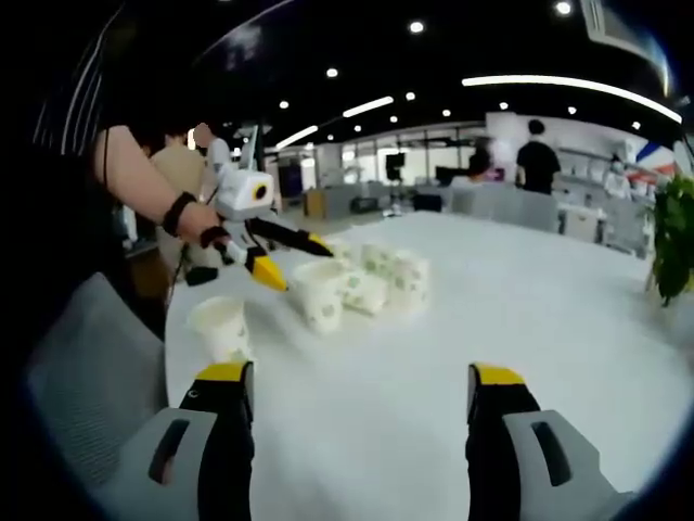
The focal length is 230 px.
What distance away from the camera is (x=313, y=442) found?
0.153 meters

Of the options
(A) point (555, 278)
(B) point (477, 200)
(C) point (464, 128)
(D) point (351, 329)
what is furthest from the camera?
(C) point (464, 128)

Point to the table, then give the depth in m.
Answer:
(521, 326), 0.265 m

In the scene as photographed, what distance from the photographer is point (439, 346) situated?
0.261 m

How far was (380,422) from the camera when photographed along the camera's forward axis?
0.563 ft

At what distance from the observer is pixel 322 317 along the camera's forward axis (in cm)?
28.8

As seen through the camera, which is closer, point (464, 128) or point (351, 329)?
point (351, 329)

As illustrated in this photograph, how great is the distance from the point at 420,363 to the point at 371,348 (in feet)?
0.208

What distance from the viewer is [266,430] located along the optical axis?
160 mm

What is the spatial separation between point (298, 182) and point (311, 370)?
565.4 cm

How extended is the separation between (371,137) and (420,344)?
5739 millimetres

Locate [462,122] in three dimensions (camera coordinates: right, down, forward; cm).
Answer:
(236.8, -323.3, 411.6)

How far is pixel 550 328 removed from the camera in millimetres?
244

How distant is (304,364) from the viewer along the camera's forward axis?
0.820 ft

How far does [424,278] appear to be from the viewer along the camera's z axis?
310 mm

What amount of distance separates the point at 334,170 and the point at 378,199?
130.1cm

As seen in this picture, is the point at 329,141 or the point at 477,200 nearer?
the point at 477,200

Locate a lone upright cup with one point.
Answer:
(220,326)

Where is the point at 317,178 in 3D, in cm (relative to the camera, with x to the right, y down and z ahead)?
(-100.9, -209.0, 529.0)
